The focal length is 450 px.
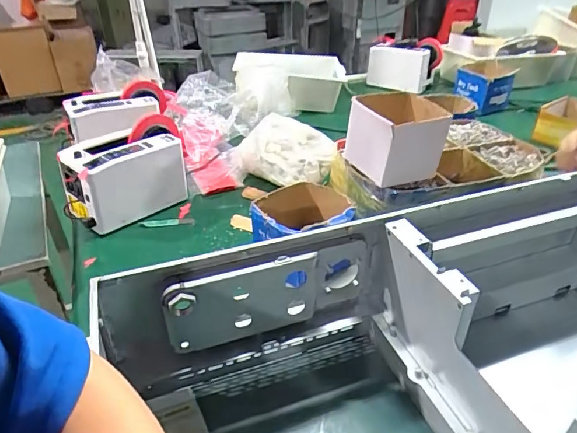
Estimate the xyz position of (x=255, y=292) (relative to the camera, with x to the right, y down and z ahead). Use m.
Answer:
(-0.039, 0.090, 0.537)

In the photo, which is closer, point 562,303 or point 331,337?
point 331,337

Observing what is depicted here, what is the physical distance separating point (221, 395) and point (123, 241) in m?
0.42

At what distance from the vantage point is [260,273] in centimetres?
52.6

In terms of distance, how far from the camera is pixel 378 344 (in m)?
0.67

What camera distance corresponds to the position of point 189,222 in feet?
3.06

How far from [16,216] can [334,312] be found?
0.75m

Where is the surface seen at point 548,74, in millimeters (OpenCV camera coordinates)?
(969, -527, 1685)

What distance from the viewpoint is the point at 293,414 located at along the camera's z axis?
1.916 feet

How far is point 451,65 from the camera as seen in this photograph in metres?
1.81

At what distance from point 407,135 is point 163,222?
0.51m

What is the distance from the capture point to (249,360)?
0.64 meters

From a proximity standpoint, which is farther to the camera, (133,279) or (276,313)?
(276,313)

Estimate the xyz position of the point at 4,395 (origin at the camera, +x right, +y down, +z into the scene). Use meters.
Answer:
(-0.159, 0.100, 0.253)

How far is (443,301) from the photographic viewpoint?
0.60m

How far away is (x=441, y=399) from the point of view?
20.28 inches

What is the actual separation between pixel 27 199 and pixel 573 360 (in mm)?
1097

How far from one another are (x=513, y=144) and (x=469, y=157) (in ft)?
0.42

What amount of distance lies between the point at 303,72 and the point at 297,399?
104.0 cm

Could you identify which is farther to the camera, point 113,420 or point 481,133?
point 481,133

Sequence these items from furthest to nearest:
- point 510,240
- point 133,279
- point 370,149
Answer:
point 370,149, point 510,240, point 133,279

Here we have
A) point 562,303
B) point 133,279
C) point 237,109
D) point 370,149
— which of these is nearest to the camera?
point 133,279

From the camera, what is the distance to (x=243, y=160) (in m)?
1.04
